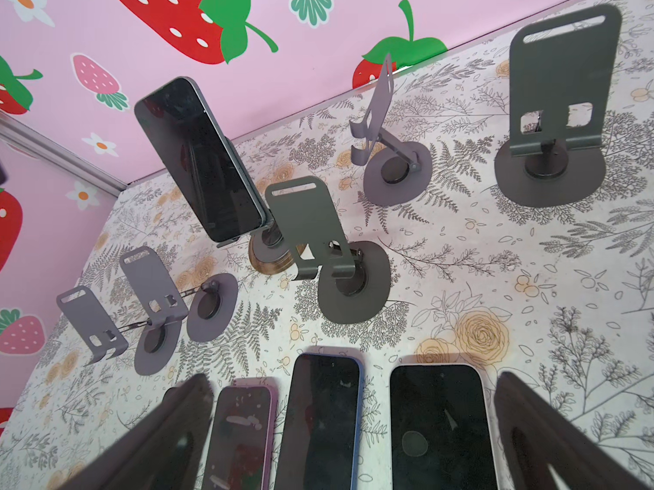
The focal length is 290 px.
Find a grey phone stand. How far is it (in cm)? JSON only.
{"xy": [549, 165], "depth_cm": 25.9}
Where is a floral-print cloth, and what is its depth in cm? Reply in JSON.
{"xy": [610, 295], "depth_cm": 20.5}
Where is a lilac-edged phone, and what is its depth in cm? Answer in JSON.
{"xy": [237, 463], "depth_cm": 26.0}
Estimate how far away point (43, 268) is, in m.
0.59
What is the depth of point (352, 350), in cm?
27.1
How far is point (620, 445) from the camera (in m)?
0.17
